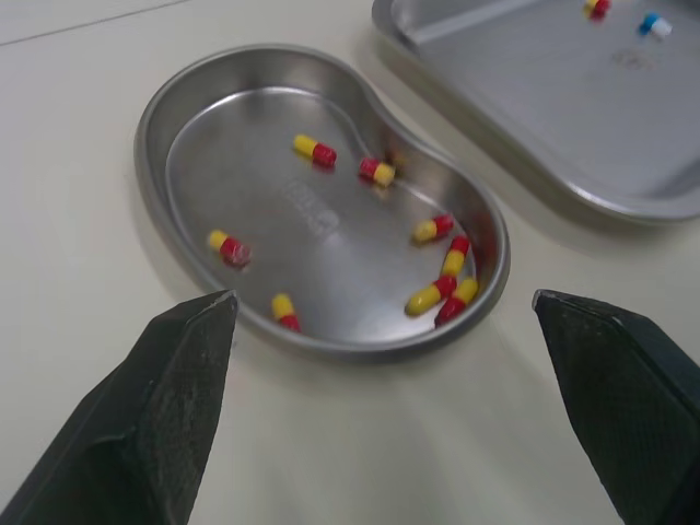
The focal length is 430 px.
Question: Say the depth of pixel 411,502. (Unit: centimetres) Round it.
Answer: ~13 cm

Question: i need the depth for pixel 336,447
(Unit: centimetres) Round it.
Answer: ~14 cm

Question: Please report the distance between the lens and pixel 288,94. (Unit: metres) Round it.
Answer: ~0.23 m

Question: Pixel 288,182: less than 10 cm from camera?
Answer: No

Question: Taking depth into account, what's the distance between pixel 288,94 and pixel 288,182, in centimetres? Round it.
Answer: ~6 cm

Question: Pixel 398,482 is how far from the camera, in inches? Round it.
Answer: ~5 in

